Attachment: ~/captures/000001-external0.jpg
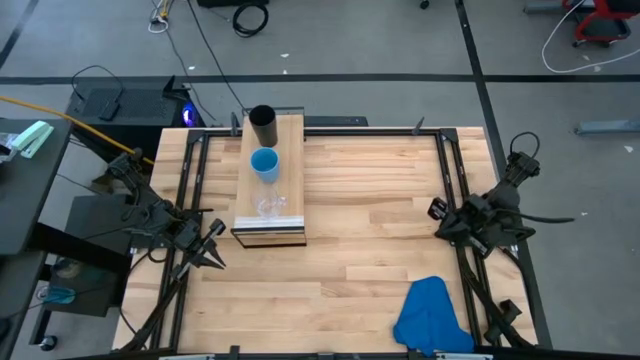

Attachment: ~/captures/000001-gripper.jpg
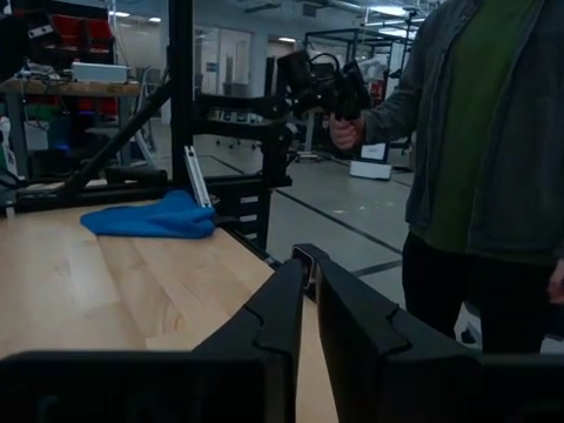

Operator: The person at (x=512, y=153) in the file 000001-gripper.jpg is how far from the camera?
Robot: 61.0 centimetres.
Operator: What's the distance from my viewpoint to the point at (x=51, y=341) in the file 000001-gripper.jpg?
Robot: 35.5 centimetres.
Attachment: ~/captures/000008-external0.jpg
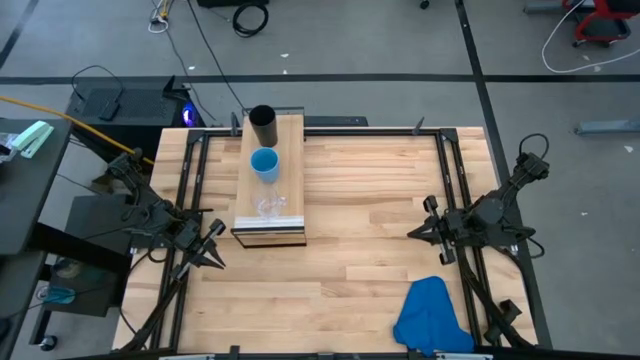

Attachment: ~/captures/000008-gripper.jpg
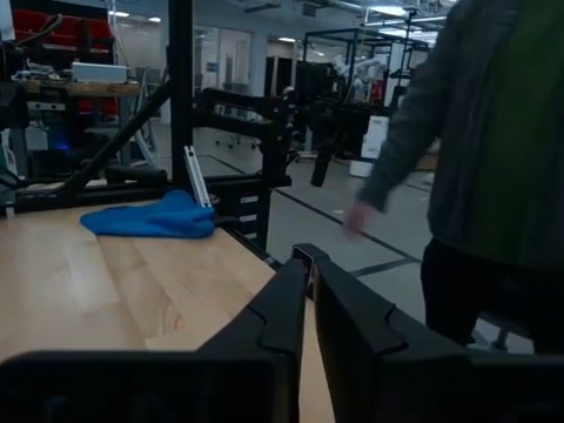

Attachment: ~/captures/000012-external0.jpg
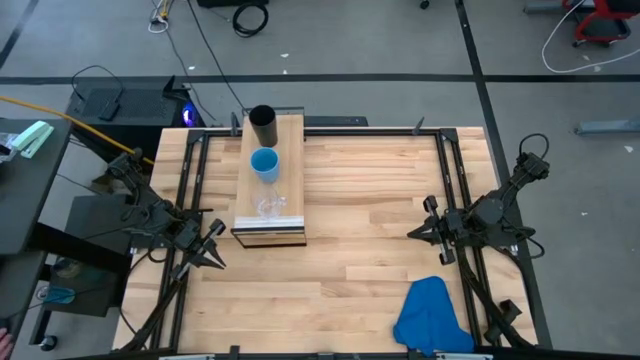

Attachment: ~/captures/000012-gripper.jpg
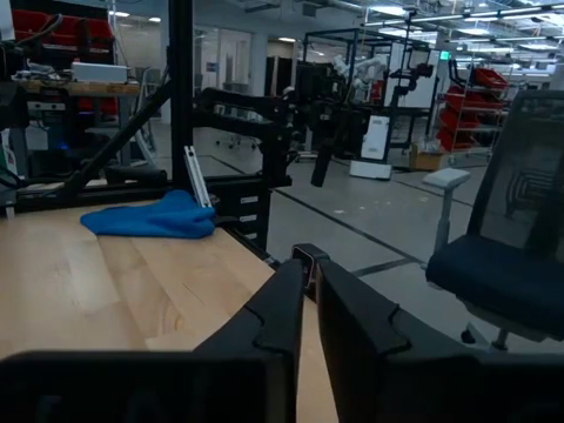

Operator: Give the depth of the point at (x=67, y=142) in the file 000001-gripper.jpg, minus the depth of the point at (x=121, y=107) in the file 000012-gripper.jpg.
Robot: 46.9 centimetres.
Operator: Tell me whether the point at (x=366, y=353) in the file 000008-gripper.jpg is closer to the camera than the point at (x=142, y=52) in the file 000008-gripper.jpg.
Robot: Yes.
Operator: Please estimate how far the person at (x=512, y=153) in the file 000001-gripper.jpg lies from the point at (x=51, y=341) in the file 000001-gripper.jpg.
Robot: 67.9 centimetres.
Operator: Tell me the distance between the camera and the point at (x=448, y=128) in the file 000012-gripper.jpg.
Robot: 506.0 centimetres.
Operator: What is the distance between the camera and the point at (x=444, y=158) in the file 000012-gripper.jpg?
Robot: 534.4 centimetres.
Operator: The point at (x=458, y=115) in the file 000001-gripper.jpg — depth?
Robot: 67.2 centimetres.
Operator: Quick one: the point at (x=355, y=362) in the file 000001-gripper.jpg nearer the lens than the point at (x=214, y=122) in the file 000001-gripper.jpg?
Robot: Yes.
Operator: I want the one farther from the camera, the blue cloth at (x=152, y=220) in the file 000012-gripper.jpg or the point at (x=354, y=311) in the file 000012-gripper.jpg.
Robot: The blue cloth at (x=152, y=220) in the file 000012-gripper.jpg.
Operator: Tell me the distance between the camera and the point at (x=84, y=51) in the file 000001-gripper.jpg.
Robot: 347.4 centimetres.
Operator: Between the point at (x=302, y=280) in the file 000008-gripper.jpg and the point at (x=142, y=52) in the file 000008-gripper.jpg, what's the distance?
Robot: 444.1 centimetres.
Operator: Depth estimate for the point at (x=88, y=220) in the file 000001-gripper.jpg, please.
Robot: 62.6 centimetres.
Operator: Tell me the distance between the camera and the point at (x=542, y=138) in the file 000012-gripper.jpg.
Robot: 106.2 centimetres.
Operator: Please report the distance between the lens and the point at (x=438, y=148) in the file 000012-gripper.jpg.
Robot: 529.7 centimetres.
